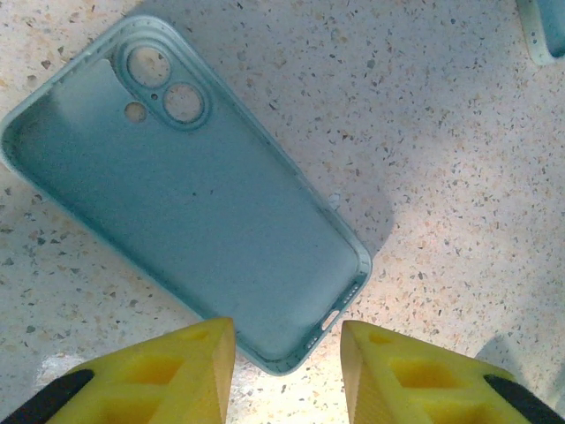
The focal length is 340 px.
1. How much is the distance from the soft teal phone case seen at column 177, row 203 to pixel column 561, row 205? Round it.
about 26 cm
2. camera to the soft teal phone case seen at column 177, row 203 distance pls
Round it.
about 14 cm
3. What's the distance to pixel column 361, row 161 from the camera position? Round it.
about 17 cm
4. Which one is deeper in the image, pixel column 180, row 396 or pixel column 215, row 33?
pixel column 215, row 33
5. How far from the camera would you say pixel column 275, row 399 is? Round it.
about 17 cm
